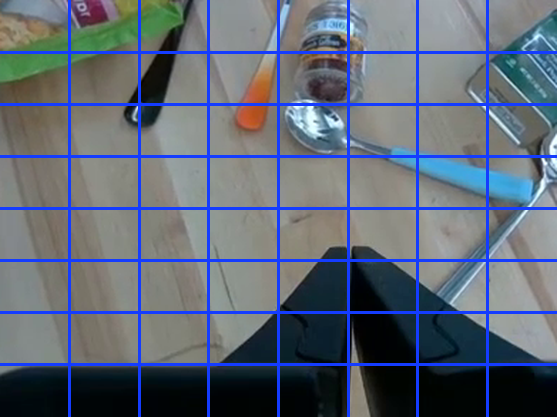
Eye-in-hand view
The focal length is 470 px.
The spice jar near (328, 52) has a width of 0.037 metres.
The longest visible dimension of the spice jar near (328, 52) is 0.060 metres.
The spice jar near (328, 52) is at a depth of 0.257 metres.
